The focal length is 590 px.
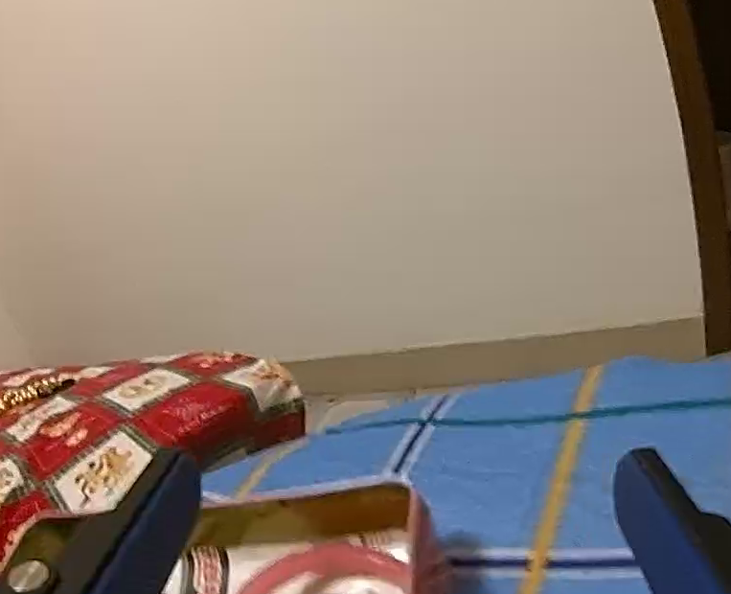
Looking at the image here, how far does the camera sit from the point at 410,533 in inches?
6.95

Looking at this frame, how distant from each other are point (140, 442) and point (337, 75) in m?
0.966

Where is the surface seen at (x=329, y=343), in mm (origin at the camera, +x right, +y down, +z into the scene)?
(-96, 122, 1539)

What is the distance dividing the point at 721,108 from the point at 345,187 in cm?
194.2

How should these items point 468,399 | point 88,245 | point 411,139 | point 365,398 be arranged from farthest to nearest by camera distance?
point 88,245, point 365,398, point 411,139, point 468,399

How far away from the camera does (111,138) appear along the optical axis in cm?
148.4

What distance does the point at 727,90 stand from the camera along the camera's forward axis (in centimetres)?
213.2

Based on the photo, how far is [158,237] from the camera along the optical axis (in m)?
1.583

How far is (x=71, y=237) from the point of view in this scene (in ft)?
5.692

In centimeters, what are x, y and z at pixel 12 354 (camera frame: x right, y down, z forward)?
(-149.1, 23.8, 215.1)

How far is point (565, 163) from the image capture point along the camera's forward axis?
110.9cm

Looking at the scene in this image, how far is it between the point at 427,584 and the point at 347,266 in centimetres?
124.2

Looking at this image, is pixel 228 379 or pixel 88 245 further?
pixel 88 245

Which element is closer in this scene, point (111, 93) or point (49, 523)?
point (49, 523)

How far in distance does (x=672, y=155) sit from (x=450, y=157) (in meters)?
0.457

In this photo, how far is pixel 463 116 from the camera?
113.9cm

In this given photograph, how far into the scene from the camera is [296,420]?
54.5cm

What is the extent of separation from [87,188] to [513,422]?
1.662 m

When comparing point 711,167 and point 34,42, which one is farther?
point 34,42

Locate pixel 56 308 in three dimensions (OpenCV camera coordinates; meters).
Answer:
(-1.137, 0.040, 1.944)

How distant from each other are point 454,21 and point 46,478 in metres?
1.037

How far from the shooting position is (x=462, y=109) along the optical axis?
1.134m

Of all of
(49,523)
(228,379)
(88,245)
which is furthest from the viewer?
(88,245)
